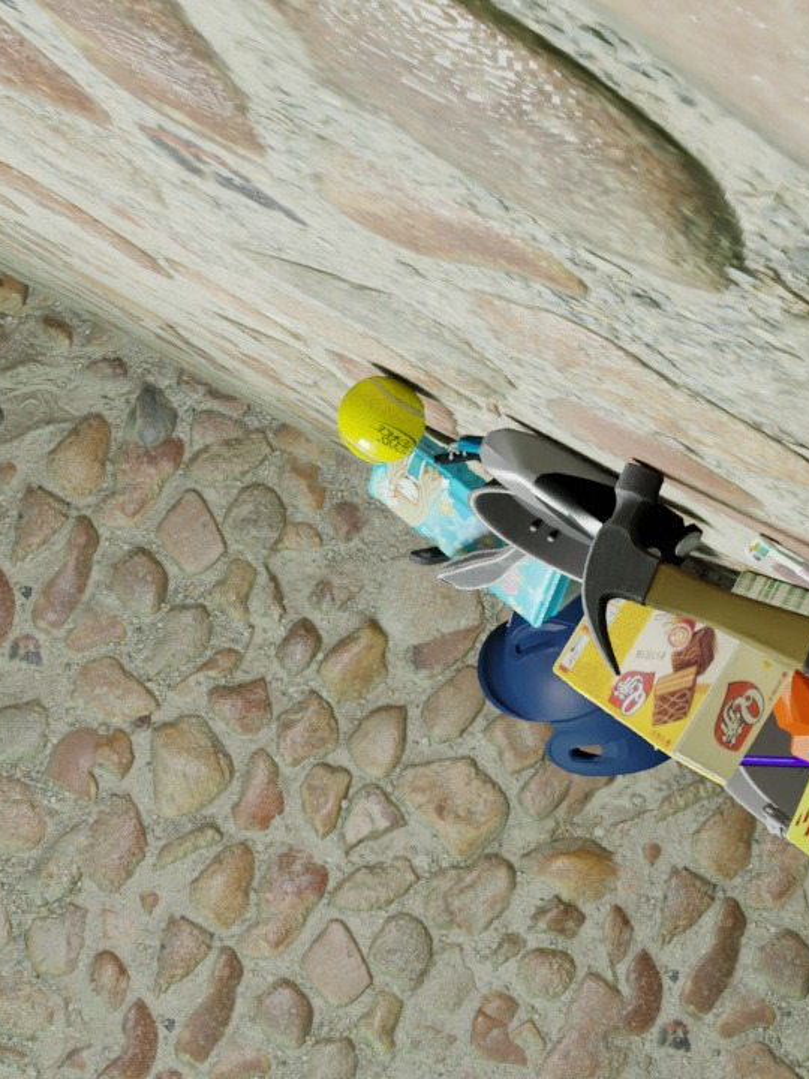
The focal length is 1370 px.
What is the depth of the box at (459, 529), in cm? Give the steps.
Opposite edges: (373, 464), (556, 613)
True size ≈ 22.8 cm
Apparent size = √((556 - 373)² + (613 - 464)²) = 236 px
Distance from the camera = focal length × true size / apparent size = 1370 × 22.8 / 236 = 132.4 cm
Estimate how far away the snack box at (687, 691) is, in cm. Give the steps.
Opposite edges: (578, 625), (761, 729)
True size ≈ 17.5 cm
Apparent size = √((761 - 578)² + (729 - 625)²) = 210 px
Distance from the camera = focal length × true size / apparent size = 1370 × 17.5 / 210 = 114.2 cm
